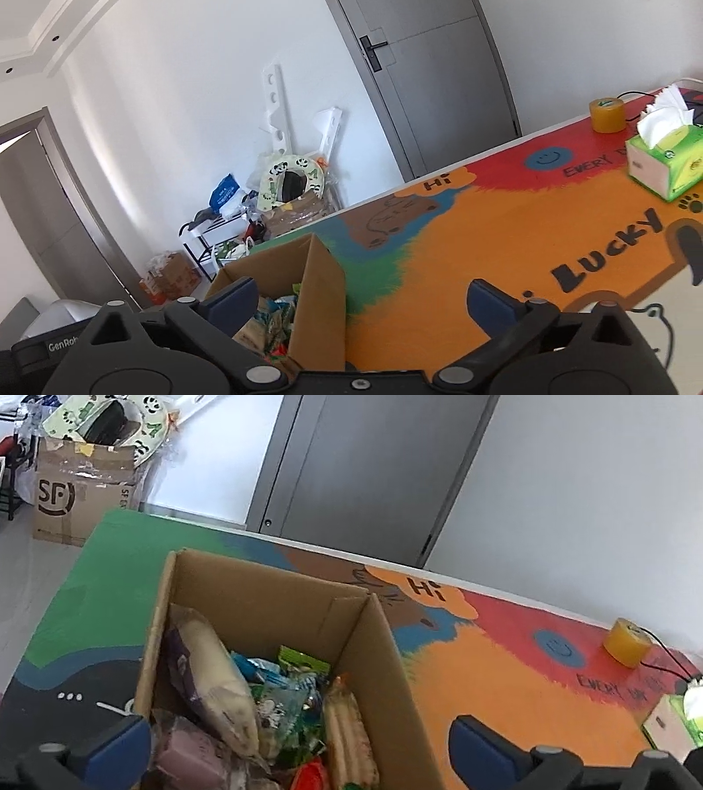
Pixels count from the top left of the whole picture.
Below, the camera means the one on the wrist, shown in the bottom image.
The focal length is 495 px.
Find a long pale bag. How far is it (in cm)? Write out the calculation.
Location: (217, 686)
Edges: (185, 702), (238, 669)
Span in pixels = sqrt((238 - 185)**2 + (702 - 669)**2) = 62 px
Real span ~ 3.7 cm
Distance from the camera = focal length * real span / span in pixels = 495 * 3.7 / 62 = 29.5 cm
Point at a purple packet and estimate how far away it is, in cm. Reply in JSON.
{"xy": [194, 758], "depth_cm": 24.2}
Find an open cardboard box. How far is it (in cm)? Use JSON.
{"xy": [393, 692], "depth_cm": 30.4}
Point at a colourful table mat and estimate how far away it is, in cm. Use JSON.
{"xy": [506, 679], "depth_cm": 52.9}
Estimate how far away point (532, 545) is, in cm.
154.5
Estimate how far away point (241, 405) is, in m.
1.81
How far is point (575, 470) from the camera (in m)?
1.37
